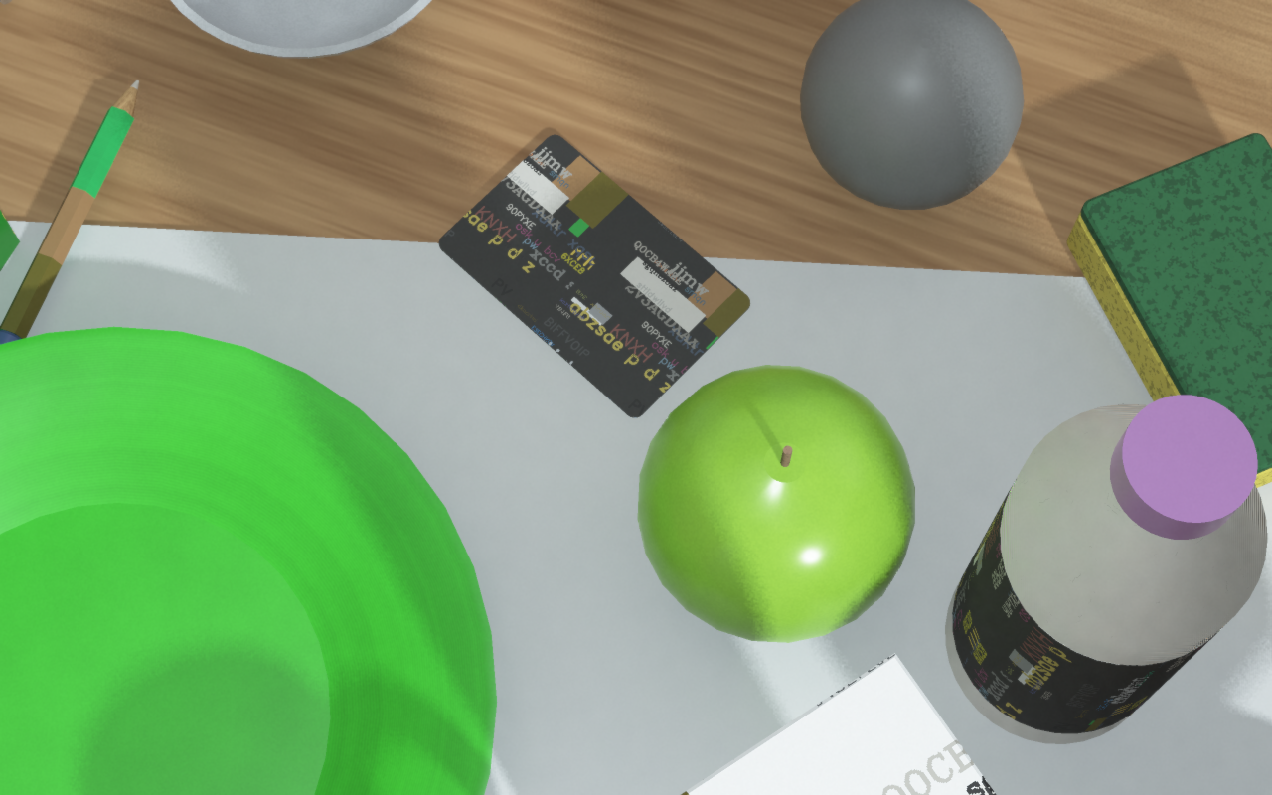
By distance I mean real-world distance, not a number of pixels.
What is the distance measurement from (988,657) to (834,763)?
172 mm

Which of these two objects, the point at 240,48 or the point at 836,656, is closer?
the point at 836,656

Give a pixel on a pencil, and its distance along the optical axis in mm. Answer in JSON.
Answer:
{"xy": [69, 219], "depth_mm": 667}

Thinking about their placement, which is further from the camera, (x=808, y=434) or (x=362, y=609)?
(x=362, y=609)

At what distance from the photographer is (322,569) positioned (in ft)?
2.066

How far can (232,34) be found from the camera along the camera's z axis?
680mm

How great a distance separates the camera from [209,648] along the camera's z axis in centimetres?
62.5

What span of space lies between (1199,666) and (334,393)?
0.869 ft

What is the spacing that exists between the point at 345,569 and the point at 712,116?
0.621ft

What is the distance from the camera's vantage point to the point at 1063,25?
0.706m

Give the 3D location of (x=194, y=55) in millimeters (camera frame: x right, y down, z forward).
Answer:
(-143, -111, 700)

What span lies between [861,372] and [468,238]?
12.9cm

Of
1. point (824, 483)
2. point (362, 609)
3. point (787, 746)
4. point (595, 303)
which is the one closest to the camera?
point (787, 746)

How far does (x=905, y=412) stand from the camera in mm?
656

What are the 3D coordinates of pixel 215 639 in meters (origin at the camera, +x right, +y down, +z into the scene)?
(-0.122, 0.070, 0.626)

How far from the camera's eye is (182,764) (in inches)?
24.14

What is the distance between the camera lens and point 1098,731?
0.612 m

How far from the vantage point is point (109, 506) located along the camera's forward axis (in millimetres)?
640

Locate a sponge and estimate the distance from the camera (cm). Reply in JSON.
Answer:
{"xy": [1192, 279], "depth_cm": 64.2}
